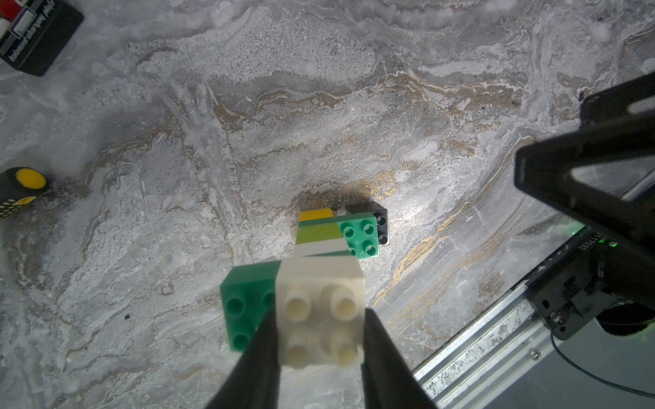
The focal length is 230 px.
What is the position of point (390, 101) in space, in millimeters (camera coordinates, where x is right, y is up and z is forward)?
(67, 87, 227)

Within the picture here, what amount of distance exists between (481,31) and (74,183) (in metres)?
0.41

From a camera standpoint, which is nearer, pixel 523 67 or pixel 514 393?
pixel 523 67

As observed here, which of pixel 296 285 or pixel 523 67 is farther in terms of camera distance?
pixel 523 67

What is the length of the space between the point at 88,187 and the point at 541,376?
542mm

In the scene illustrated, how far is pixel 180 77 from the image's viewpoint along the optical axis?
8.27 inches

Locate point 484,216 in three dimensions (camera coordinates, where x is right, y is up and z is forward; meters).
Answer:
(0.178, -0.022, 0.252)

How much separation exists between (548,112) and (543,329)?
0.24 m

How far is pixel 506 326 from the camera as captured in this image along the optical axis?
0.27 metres

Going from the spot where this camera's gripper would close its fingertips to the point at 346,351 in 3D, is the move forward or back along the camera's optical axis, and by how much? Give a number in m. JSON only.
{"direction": "back", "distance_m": 0.018}

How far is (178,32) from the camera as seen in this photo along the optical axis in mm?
205

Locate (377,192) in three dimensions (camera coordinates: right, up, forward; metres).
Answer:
(0.056, 0.003, 0.239)

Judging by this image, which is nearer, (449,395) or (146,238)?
(146,238)

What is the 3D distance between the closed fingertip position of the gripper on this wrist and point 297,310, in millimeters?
24

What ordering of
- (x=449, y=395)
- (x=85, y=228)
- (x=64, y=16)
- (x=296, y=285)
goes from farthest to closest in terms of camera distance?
(x=449, y=395) > (x=85, y=228) > (x=64, y=16) > (x=296, y=285)

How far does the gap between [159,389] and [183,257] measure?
0.14 meters

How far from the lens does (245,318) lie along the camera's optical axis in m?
0.10

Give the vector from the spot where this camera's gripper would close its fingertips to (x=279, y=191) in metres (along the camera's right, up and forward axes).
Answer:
(-0.043, 0.053, 0.136)

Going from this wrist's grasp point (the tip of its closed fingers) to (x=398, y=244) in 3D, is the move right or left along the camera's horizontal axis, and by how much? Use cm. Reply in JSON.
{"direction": "right", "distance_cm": 8.2}

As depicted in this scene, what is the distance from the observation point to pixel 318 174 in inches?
9.11

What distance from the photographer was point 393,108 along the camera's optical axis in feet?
0.75

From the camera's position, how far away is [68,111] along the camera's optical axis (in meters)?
0.21

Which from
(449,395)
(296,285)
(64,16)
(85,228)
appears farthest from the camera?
(449,395)

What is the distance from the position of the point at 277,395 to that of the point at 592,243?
36.4 cm

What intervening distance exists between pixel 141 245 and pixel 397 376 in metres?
0.26

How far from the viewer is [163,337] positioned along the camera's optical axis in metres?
0.24

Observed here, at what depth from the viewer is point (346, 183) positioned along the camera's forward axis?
23.5cm
